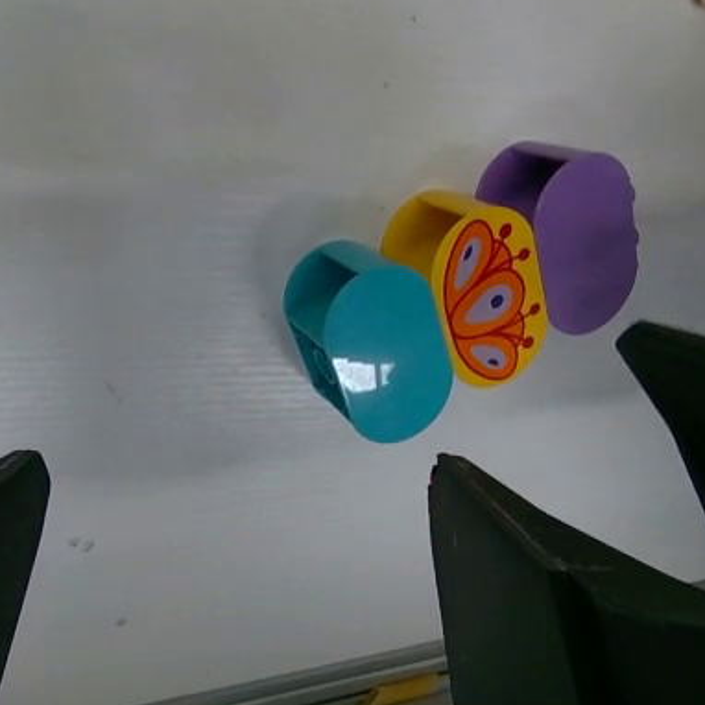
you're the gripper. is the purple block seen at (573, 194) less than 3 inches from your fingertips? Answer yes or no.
no
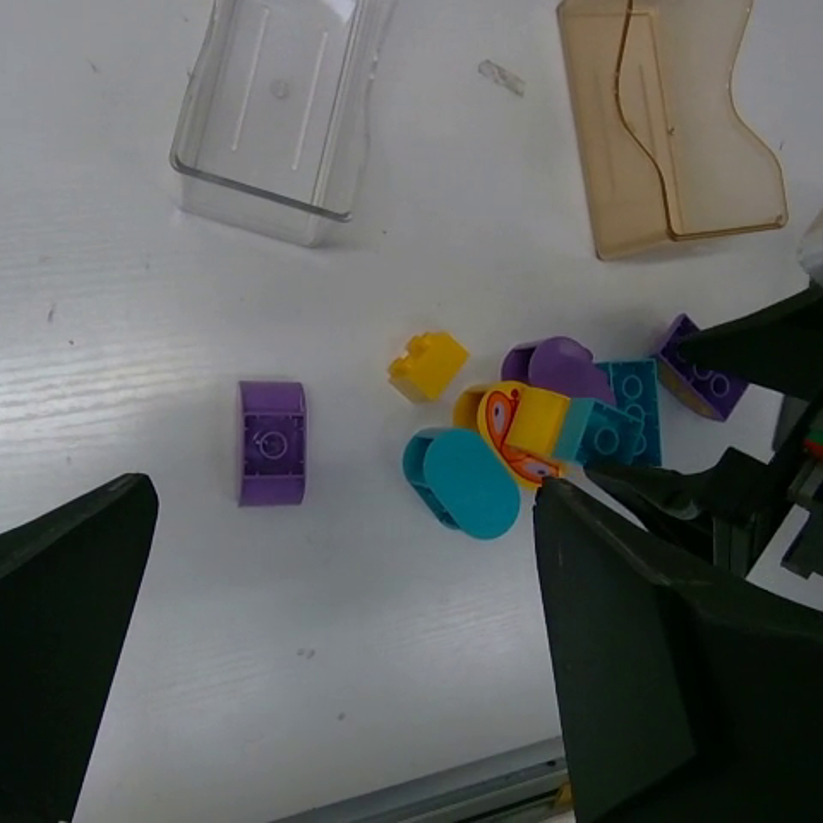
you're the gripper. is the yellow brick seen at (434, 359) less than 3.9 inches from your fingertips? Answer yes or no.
no
